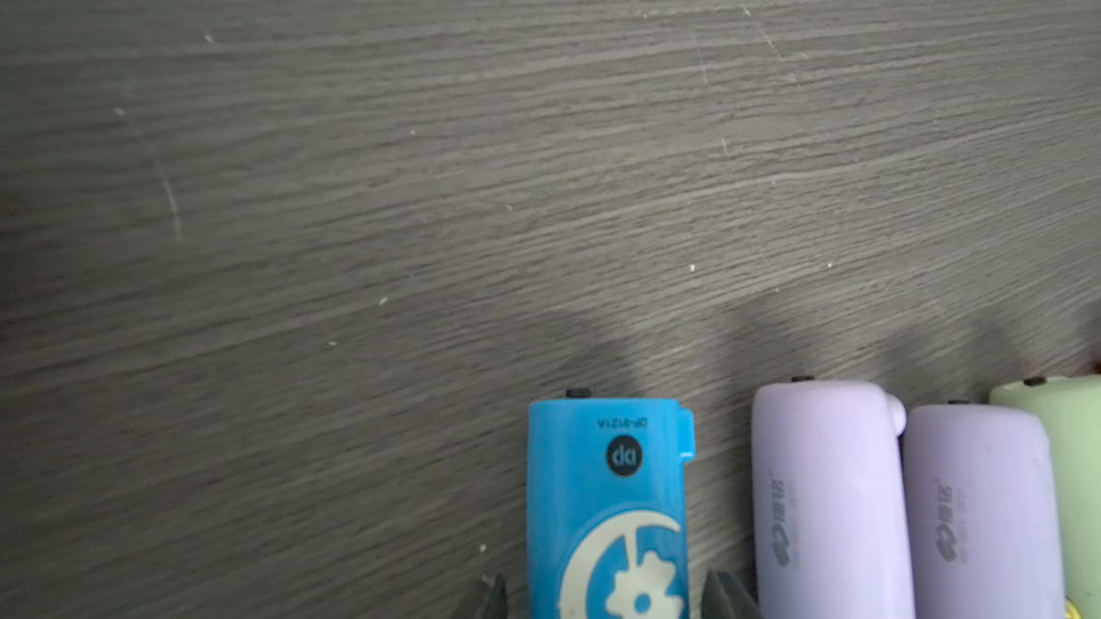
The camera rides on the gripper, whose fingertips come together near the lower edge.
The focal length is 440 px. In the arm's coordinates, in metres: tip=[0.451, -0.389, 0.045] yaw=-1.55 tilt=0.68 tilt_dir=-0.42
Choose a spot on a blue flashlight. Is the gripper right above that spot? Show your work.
Blue flashlight: pixel (607, 505)
Where the gripper would land: (598, 600)
Offset right in the picture ≈ -0.004 m
Offset up in the picture ≈ 0.021 m
Picture right, in the arm's axes = (cos(yaw), sin(yaw)) = (cos(-1.55), sin(-1.55)) = (0.021, -1.000)
Picture up, in the arm's axes = (-sin(yaw), cos(yaw)) = (1.000, 0.021)
Move = offset right × picture right + offset up × picture up = -0.004 × (0.021, -1.000) + 0.021 × (1.000, 0.021) = (0.021, 0.004) m
Goal = tip + move = (0.451, -0.389) + (0.021, 0.004) = (0.472, -0.385) m
Distance to move = √(0.021² + 0.004²) = 0.021 m
Lined up (within 0.02 m)? 0.021 ≥ 0.02, so no
